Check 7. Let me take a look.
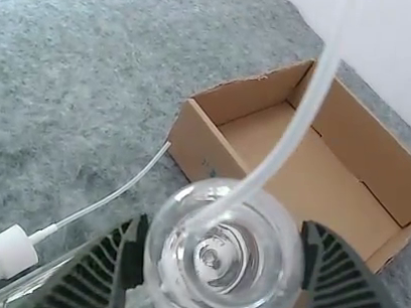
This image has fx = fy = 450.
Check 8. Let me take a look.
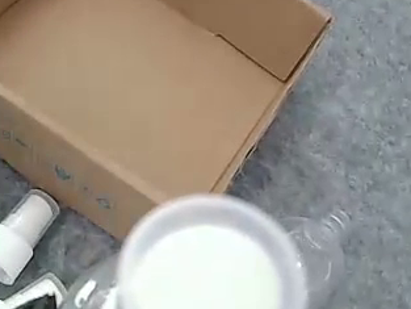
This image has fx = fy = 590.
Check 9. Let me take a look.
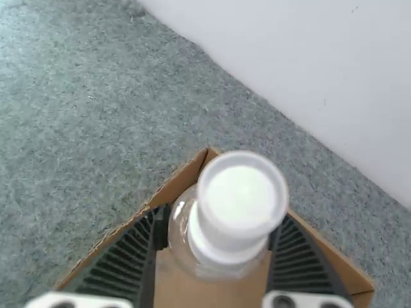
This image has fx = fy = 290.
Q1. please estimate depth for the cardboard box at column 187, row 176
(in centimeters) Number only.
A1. 24.6

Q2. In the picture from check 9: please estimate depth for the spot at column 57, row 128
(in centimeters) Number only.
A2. 26.6

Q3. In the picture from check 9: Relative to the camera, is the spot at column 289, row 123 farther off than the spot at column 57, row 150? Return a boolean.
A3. true

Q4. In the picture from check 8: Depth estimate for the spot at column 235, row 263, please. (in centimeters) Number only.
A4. 7.8

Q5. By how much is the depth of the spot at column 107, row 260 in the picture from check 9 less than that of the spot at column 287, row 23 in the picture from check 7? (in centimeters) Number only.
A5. 45.6

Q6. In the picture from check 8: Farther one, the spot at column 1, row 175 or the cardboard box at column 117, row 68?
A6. cardboard box at column 117, row 68

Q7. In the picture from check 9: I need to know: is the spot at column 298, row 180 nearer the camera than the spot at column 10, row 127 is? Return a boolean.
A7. false

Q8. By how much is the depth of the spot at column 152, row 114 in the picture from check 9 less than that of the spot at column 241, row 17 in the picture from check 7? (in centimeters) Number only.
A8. 22.0

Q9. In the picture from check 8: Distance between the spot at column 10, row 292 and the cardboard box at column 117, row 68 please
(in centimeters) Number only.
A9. 14.8

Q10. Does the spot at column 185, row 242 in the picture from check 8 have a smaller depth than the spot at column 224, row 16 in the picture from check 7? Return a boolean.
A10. true

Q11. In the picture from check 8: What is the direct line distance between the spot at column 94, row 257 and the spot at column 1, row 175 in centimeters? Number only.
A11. 6.1

